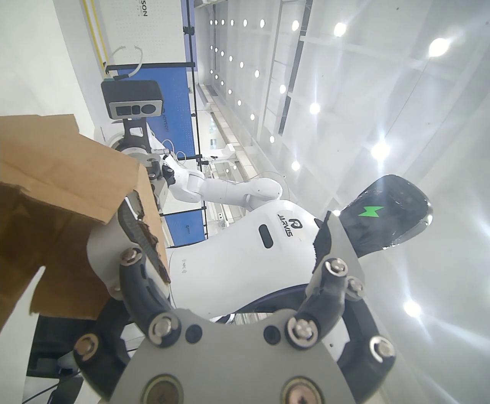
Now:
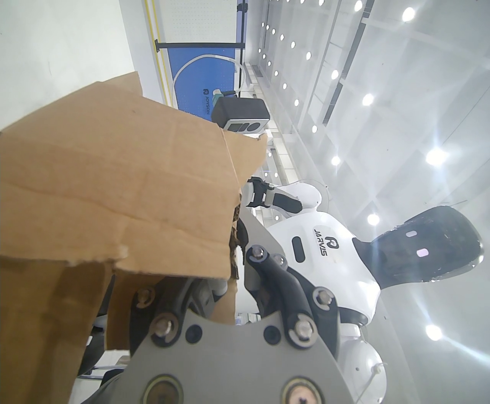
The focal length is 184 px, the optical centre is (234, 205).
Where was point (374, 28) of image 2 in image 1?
[311, 44]
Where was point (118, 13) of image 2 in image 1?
[57, 24]
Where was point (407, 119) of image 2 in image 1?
[350, 121]
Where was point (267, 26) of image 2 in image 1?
[216, 49]
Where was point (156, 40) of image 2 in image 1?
[104, 63]
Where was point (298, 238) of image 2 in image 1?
[264, 225]
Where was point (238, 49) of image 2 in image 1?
[189, 69]
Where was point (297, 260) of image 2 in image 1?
[266, 246]
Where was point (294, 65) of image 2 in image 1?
[246, 83]
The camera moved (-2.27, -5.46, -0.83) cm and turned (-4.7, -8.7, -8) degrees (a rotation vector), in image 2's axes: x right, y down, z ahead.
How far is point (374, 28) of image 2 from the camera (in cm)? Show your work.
Same point in image 1: (311, 44)
Lens distortion: too large to triangulate
Depth: about 346.9 cm
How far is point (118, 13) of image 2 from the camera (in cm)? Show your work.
Same point in image 1: (57, 24)
Lens distortion: too large to triangulate
Depth: about 40.7 cm
